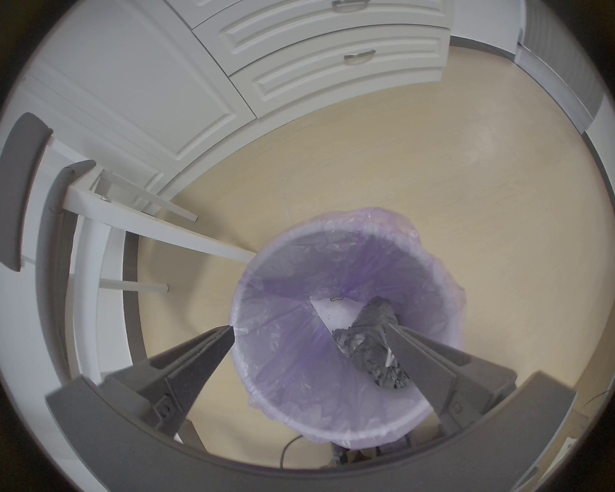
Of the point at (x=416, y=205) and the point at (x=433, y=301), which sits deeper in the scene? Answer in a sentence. In terms of distance to the camera, between the point at (x=416, y=205) and the point at (x=433, y=301) the larger belongs to the point at (x=416, y=205).
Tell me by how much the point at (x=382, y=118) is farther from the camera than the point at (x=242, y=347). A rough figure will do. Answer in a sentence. Behind the point at (x=242, y=347), at a greater camera distance, sits the point at (x=382, y=118), by 27 cm.
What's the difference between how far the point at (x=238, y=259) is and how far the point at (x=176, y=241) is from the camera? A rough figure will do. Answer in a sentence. Subtracting the depth of the point at (x=176, y=241) from that of the point at (x=238, y=259) gives 15 cm.
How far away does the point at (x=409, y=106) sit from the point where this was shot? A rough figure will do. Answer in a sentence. The distance from the camera to the point at (x=409, y=106) comes out to 42 cm.
